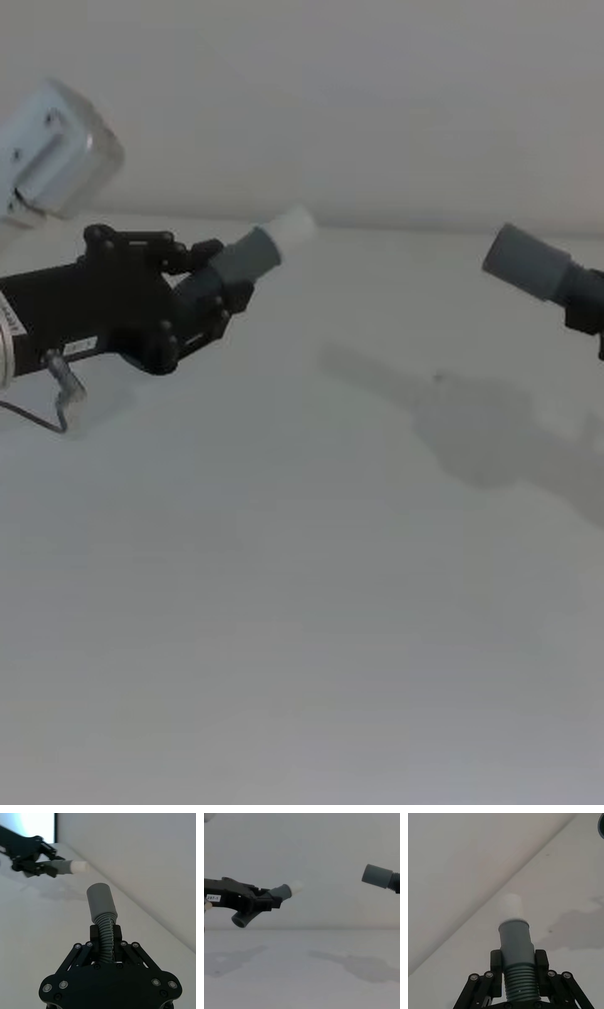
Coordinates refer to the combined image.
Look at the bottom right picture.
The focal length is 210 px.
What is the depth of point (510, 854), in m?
0.51
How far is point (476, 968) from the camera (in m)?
0.32
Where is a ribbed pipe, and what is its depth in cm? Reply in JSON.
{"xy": [516, 945], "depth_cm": 15.6}
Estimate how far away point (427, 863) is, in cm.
32.7
